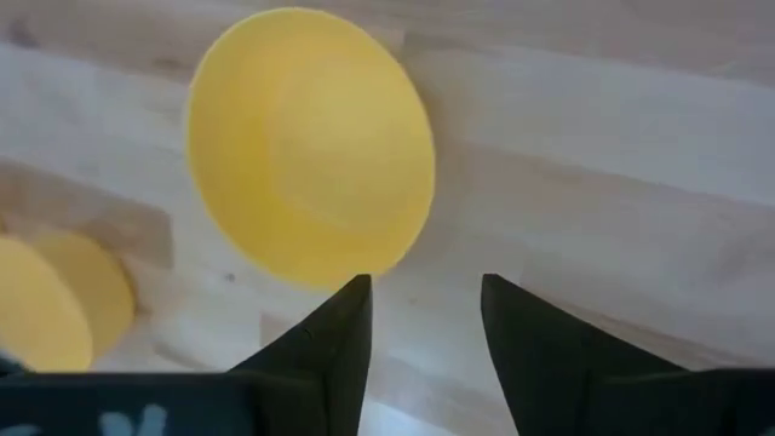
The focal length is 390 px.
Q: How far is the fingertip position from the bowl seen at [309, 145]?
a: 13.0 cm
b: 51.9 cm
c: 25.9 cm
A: a: 13.0 cm
